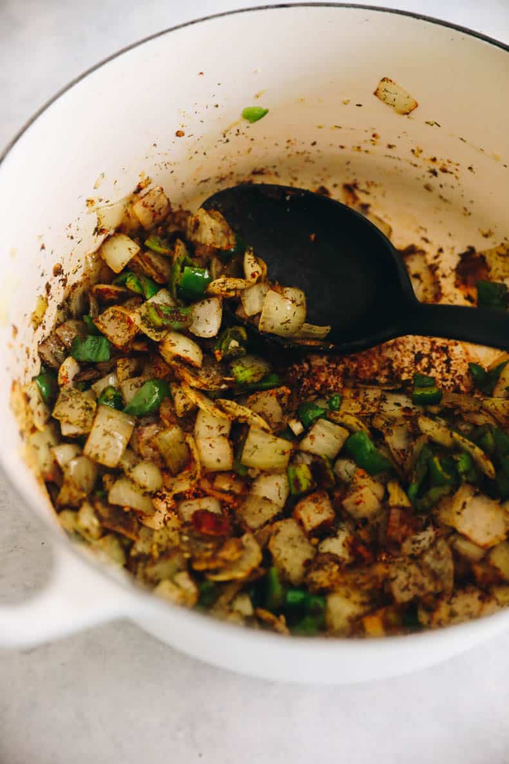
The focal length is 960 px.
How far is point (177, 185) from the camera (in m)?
0.385
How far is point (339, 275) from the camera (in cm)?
38.2
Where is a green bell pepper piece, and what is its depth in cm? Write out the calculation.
Pixel: (420, 471)
Endpoints: (410, 500), (427, 445)
Span in the image = sqrt((427 - 410)^2 + (500 - 445)^2) = 58 px
Physical span ≈ 2.1 cm
Depth = focal length * physical span / span in the image = 960 * 2.1 / 58 = 34.8 cm
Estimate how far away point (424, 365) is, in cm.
39.2
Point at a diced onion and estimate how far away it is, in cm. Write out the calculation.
Pixel: (109, 436)
Endpoints: (99, 463), (117, 411)
Span in the image = sqrt((117 - 99)^2 + (463 - 411)^2) = 55 px
Physical span ≈ 1.9 cm
Depth = focal length * physical span / span in the image = 960 * 1.9 / 55 = 33.2 cm
